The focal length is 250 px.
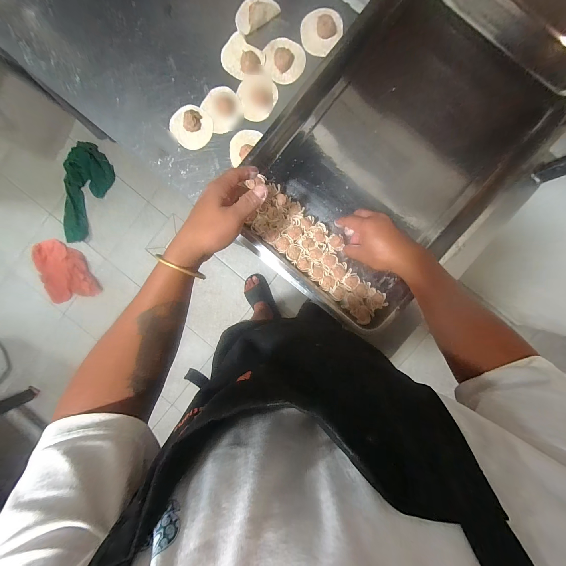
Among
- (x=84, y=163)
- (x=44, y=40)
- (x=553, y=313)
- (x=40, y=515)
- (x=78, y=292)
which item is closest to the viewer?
(x=40, y=515)

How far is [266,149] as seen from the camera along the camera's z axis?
0.457 m

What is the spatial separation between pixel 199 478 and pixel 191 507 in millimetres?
18

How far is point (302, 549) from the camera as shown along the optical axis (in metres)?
0.137

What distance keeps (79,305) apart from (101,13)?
1362mm

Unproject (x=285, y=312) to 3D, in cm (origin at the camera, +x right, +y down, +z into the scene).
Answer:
(1.2, 15.7, 133.4)

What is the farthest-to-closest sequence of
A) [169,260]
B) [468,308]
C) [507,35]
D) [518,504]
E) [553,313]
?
1. [553,313]
2. [507,35]
3. [468,308]
4. [169,260]
5. [518,504]

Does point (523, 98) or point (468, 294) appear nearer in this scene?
point (468, 294)

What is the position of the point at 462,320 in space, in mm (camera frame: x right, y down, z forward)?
(252, 53, 351)

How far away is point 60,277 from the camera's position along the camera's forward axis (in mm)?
1291

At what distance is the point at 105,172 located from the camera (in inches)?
50.66

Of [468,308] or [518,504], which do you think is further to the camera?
[468,308]

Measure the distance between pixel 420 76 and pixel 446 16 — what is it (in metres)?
0.086

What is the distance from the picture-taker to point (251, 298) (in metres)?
1.293

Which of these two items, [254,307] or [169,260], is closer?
[169,260]

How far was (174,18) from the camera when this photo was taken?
47.8 cm

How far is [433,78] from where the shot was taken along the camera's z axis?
518 millimetres

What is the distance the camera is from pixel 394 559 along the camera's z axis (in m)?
0.129

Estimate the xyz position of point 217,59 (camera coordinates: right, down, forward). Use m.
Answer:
(-0.126, -0.431, 0.482)

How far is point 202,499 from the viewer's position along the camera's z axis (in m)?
0.163

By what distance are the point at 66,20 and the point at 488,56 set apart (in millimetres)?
809

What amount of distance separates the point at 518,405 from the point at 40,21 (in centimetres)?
96.0

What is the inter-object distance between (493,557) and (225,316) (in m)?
1.284
